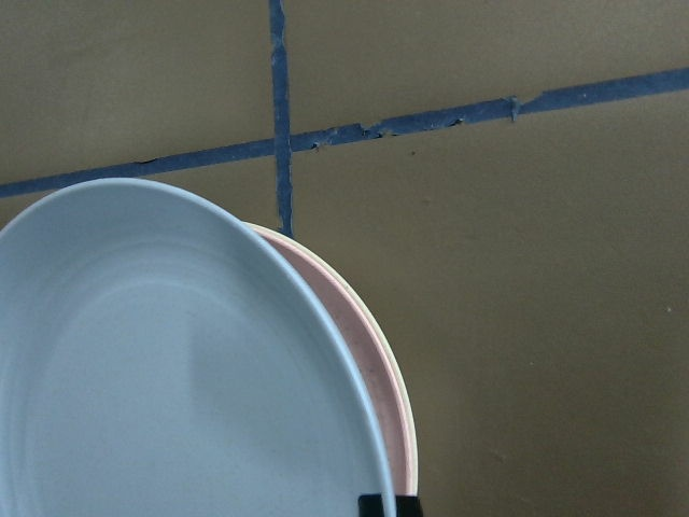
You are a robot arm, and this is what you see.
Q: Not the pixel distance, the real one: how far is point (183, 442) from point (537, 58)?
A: 23.4cm.
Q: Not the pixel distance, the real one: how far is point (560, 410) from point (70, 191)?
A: 22.6cm.
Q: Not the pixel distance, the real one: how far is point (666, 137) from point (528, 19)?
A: 8.6cm.
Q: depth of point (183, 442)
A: 18.9cm.
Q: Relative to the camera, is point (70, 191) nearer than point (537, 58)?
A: Yes.
